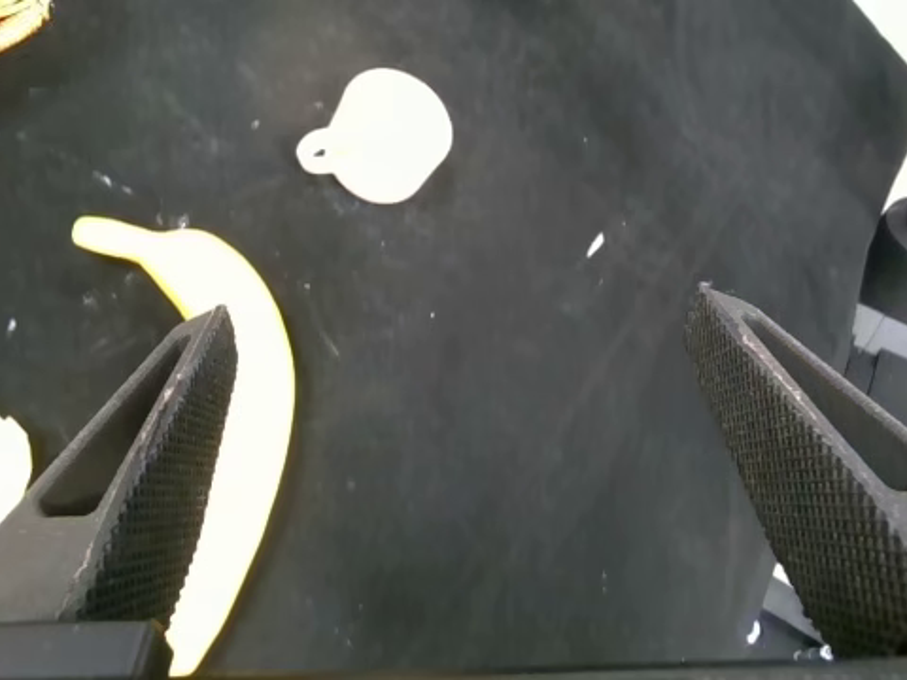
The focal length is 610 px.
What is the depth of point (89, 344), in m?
0.24
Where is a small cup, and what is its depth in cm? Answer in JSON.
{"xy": [382, 144], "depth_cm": 28.1}
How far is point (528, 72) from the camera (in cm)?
38.9
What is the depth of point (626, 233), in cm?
37.9
